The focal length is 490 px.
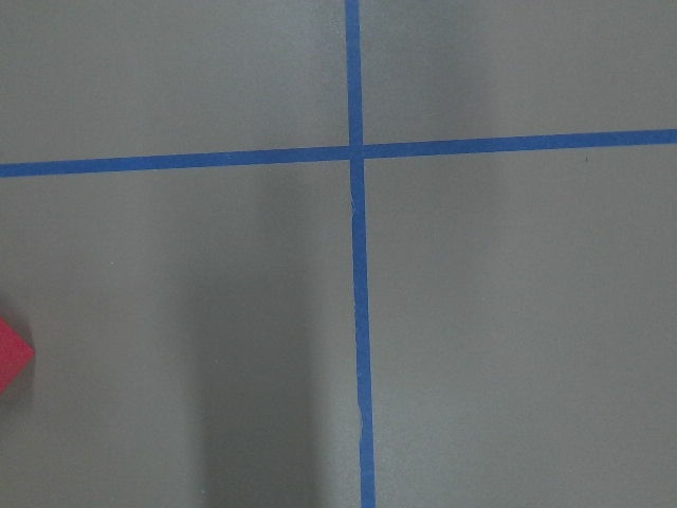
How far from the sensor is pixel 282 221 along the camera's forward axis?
356mm

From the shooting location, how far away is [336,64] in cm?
35.5

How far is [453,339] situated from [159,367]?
8.50 inches

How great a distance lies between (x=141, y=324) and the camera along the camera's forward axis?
0.361 meters

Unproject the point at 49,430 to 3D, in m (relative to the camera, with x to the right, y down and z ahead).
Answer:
(-0.217, 0.133, 0.364)

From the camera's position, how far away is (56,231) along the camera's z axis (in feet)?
1.201

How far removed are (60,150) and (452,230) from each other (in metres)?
0.297

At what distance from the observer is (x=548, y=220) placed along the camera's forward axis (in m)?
0.345

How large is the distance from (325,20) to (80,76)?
18.8 centimetres

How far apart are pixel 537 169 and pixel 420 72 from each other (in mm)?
109

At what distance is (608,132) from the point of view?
1.124 feet

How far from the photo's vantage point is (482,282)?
34.7cm

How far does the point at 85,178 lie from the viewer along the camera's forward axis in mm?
365

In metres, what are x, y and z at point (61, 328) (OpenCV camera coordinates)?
(-0.207, 0.057, 0.365)

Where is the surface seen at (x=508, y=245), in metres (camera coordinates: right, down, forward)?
(0.120, -0.005, 0.347)

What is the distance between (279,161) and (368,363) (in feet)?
0.525

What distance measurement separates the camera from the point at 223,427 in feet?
1.170

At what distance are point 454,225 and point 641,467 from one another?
0.700 feet
